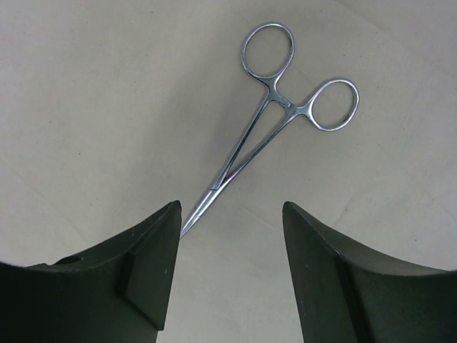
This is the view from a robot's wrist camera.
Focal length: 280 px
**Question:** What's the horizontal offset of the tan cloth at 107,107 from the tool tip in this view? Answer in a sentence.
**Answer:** The left/right gap between the gripper fingers and the tan cloth at 107,107 measures 3.0 in to the left.

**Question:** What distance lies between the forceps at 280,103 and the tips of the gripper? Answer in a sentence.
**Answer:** From the end effector fingertips to the forceps at 280,103 it is 2.8 in.

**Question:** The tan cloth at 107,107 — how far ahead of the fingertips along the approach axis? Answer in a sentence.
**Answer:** Counting only the direction the gripper points, the tan cloth at 107,107 is ahead of the jaw tips by 2.4 in.

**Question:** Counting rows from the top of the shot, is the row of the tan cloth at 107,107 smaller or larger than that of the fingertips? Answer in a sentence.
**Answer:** The row number is smaller for the tan cloth at 107,107.

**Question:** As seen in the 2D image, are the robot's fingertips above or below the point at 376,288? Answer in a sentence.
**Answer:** The robot's fingertips appear above the point at 376,288 in the 2D image.

